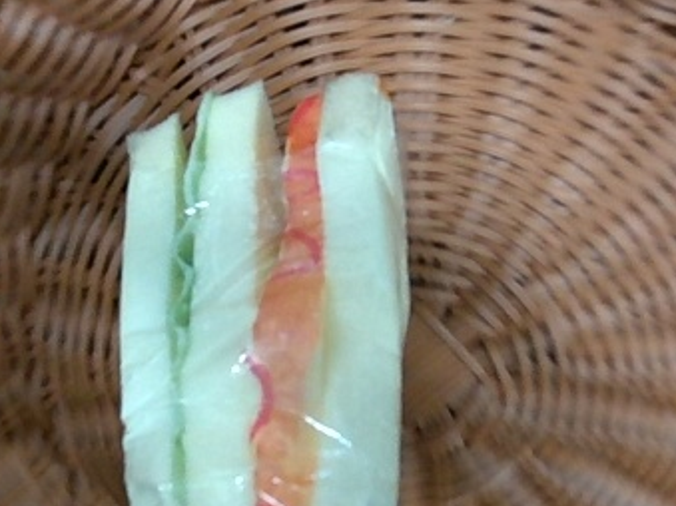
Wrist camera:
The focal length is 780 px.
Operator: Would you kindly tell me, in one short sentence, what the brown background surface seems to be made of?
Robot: It seems to be made of woven wicker or a similar rattan-like material.
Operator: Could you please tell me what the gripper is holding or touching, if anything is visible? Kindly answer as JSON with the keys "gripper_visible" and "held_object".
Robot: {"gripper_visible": false, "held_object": null}
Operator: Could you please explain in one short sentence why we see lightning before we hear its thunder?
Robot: Light travels much faster through air than sound does.
Operator: How far is the basket at pixel (659, 156) away from the sandwich at pixel (268, 395)? I need it in millimeters.
Robot: around 133mm
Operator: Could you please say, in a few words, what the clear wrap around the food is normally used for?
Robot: Keeping food fresh and clean
